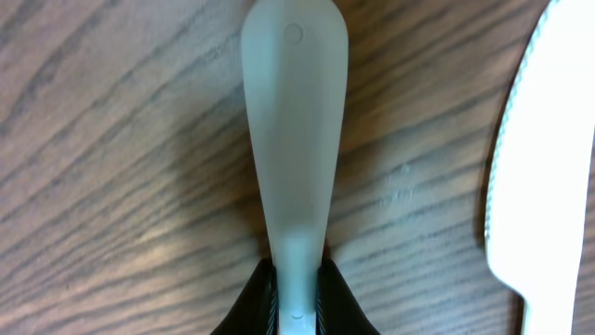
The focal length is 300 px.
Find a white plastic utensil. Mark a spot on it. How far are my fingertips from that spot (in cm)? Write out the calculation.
Where the fingertips would meet: pixel (294, 277), depth ≈ 9.5 cm
White plastic utensil: pixel (542, 154), depth ≈ 7.3 cm
Ahead = object depth - fingertip depth = 7.3 - 9.5 = -2.2 cm
Right of the fingertips ≈ 6.1 cm
Down from the fingertips ≈ -3.8 cm
Straight-line distance = √(ahead² + right² + down²) = √((-2.2)² + 6.1² + (-3.8)²) = 7.5 cm
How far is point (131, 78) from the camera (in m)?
0.07
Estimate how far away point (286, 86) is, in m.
0.07
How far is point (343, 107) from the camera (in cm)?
7.2
